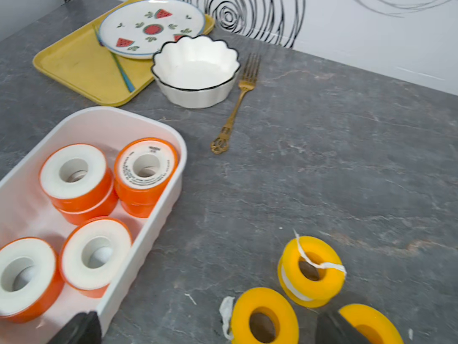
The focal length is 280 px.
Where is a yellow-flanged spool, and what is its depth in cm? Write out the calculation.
Location: (262, 300)
Edges: (231, 331), (297, 325)
Span in the image = sqrt((297 - 231)**2 + (331 - 325)**2) = 66 px
Real span ~ 5.8 cm
Depth = focal length * real span / span in the image = 280 * 5.8 / 66 = 24.6 cm
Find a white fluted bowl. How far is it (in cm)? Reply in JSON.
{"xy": [194, 67], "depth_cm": 49.5}
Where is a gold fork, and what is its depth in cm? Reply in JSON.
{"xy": [219, 145], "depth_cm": 39.7}
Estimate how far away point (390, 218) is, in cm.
33.2
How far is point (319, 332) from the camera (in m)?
0.095
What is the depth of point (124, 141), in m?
0.375
